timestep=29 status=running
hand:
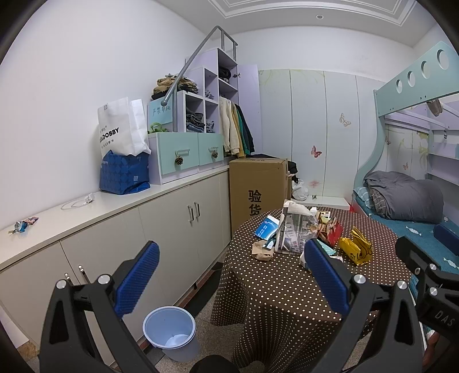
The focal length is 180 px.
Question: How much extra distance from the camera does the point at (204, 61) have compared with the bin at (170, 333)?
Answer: 0.68 meters

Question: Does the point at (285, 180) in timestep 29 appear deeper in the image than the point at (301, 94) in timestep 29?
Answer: no

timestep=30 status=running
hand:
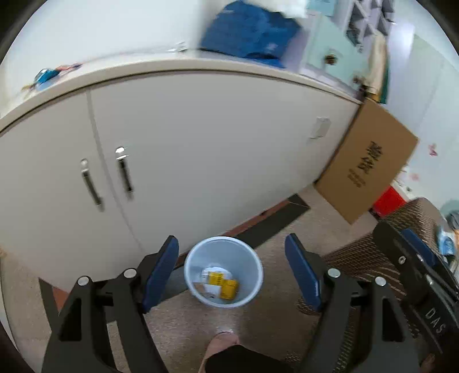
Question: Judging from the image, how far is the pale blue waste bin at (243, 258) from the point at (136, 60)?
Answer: 0.65 meters

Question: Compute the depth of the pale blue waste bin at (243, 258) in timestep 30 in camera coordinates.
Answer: 0.62 meters

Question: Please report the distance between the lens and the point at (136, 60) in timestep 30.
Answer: 0.19 meters

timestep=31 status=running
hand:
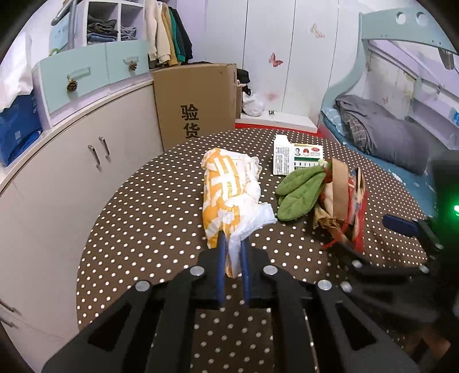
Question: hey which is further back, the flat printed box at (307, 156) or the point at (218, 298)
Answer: the flat printed box at (307, 156)

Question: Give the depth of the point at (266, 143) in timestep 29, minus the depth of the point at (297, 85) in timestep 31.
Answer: 0.65 meters

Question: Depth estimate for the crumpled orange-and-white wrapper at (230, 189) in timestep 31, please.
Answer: 0.14 meters

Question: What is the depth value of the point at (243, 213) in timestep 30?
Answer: 0.79 meters

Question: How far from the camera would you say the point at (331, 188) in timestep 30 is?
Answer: 1.19 meters

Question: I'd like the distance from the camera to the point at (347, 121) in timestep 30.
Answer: 0.84 meters

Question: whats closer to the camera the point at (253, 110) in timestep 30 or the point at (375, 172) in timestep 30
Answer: the point at (253, 110) in timestep 30

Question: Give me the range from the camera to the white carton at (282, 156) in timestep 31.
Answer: 0.24 meters

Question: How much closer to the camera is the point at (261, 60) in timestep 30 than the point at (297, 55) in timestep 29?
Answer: 1.06 meters

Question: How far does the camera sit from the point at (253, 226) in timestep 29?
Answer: 0.57 meters

